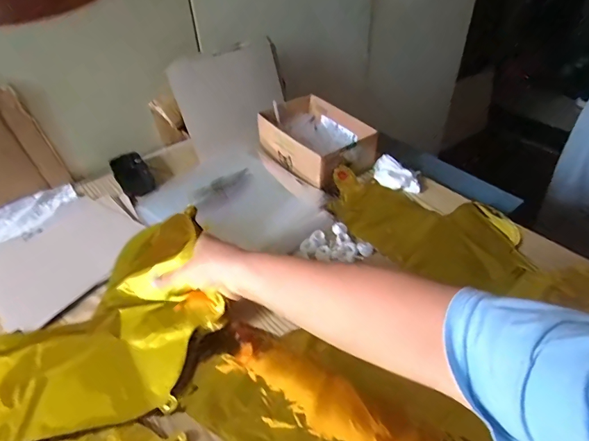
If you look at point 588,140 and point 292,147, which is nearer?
point 292,147

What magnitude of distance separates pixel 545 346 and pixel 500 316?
32 millimetres

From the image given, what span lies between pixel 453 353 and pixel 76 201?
0.599 m

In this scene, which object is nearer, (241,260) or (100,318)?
(241,260)

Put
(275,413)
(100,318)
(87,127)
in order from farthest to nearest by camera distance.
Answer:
1. (87,127)
2. (100,318)
3. (275,413)

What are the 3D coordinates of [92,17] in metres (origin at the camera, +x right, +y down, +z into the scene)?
(-0.311, -0.312, 0.609)

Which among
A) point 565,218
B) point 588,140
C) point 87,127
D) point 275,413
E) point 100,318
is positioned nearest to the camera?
point 275,413

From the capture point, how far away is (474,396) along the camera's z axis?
0.268 m

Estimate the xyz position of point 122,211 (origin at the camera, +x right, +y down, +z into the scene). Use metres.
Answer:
(-0.266, -0.013, 0.612)

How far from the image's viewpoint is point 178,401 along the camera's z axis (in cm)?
39.3

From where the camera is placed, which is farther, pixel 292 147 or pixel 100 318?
pixel 292 147

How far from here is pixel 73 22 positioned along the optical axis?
599mm

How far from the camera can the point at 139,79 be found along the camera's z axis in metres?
0.690

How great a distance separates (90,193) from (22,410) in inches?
14.25

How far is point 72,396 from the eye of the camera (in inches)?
15.69

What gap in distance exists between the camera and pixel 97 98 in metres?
0.672

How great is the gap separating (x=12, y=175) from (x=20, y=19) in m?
0.232

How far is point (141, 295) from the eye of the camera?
18.53 inches

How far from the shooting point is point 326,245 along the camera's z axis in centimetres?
54.0

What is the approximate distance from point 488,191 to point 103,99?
27.03 inches

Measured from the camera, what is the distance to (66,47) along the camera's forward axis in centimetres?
61.1

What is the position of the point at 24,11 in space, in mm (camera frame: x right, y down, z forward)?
(-378, -294, 555)

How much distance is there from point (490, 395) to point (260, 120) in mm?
562
